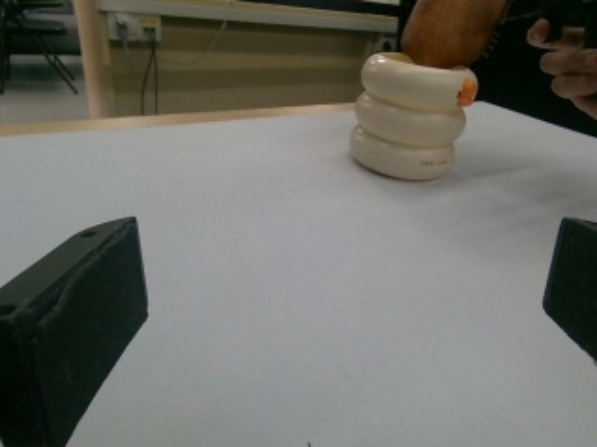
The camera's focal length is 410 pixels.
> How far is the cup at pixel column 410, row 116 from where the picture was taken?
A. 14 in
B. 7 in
A
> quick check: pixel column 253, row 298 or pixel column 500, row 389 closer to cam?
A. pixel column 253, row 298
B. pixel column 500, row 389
B
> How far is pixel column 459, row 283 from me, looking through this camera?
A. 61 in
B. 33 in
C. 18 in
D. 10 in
D
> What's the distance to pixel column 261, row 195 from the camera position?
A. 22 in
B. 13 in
B
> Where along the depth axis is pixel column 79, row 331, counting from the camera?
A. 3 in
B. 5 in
A
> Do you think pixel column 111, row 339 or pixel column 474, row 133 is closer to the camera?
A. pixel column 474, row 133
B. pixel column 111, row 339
B
